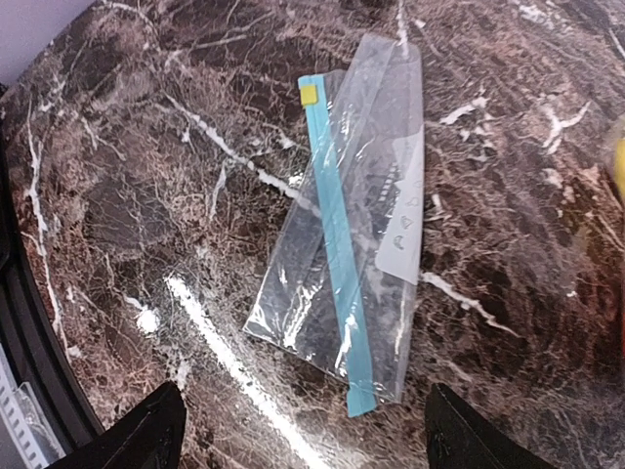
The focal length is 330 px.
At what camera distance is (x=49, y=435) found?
17.6 cm

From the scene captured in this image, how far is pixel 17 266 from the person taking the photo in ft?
0.713

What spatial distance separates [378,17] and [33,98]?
14.23 inches

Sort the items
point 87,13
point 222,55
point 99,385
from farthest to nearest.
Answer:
point 87,13 > point 222,55 > point 99,385

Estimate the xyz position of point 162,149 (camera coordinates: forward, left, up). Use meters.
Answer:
(0.212, 0.097, 0.059)

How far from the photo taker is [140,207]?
0.671 ft

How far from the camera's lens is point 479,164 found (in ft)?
0.573

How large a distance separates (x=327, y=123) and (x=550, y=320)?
0.174 meters

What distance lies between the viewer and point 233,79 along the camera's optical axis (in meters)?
0.215

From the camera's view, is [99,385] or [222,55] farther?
[222,55]

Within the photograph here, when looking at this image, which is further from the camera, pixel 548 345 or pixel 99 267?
pixel 99 267

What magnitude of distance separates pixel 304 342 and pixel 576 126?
228 mm

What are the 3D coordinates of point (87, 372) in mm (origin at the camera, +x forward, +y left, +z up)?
(185, 149, -95)

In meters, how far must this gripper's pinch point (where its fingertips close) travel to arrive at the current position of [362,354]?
0.071

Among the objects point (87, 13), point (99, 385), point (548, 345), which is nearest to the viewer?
point (548, 345)

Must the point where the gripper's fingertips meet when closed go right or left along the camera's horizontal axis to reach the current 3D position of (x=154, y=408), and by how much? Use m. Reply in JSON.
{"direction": "left", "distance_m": 0.040}

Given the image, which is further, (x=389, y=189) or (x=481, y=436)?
(x=389, y=189)

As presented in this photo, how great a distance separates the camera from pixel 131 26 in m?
0.258

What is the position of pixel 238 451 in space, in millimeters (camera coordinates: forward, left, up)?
(160, 37, -123)

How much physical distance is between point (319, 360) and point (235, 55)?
21.4 centimetres

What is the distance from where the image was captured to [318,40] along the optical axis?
0.212 m

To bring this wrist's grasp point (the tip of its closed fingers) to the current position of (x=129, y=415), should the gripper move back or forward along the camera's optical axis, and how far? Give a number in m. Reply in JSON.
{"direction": "back", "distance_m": 0.024}

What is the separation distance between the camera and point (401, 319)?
0.163 meters

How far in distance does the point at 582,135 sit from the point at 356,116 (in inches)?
6.31

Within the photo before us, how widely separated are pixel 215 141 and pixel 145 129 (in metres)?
0.064

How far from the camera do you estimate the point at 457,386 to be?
0.151m

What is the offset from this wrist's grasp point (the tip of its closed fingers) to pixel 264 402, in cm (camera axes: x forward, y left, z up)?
(7.2, 2.2, -3.8)
